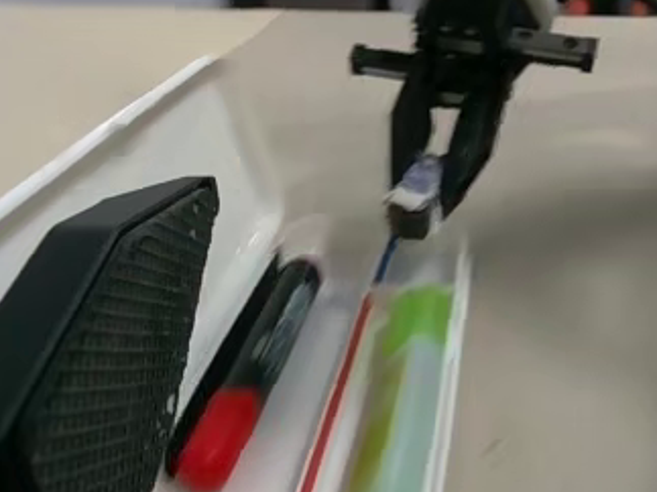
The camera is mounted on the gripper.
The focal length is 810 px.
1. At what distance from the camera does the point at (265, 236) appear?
35.3 cm
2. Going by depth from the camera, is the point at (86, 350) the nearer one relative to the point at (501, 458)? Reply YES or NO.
YES
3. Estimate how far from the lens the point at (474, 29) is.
34.1 cm
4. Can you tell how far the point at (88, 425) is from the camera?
7.1 cm
